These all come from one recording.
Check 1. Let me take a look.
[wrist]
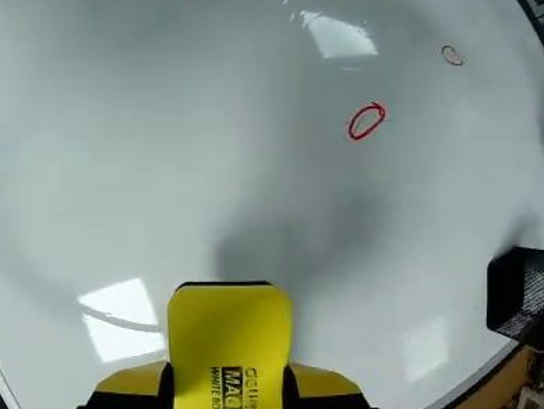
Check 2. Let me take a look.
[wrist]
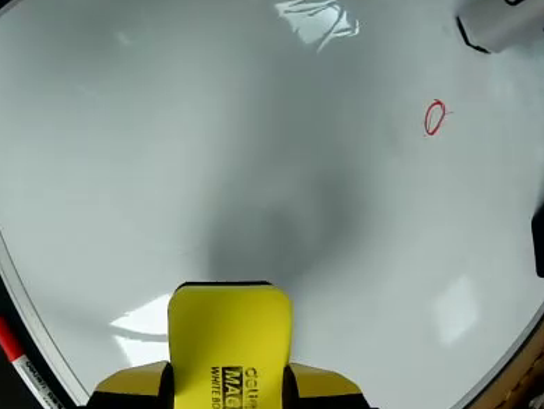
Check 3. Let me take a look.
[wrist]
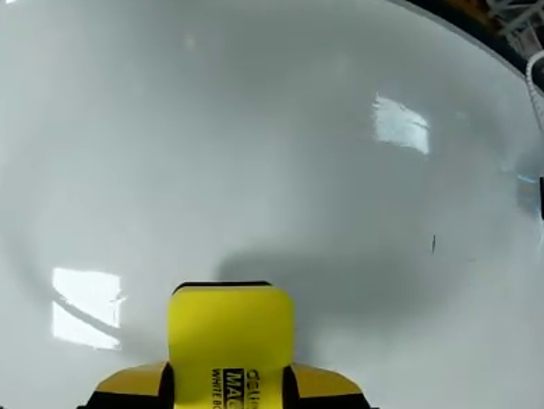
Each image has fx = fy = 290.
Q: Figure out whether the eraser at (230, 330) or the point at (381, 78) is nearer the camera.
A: The eraser at (230, 330), I think.
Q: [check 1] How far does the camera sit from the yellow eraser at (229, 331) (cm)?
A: That's 9.2 cm.
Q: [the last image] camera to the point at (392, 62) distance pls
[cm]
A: The camera is 20.8 cm from the point at (392, 62).
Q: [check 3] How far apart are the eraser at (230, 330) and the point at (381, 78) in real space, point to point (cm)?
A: They're about 20.4 cm apart.
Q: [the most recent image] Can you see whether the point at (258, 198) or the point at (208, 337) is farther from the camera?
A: The point at (258, 198) is farther.
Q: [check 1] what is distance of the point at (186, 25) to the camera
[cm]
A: Depth: 18.1 cm.
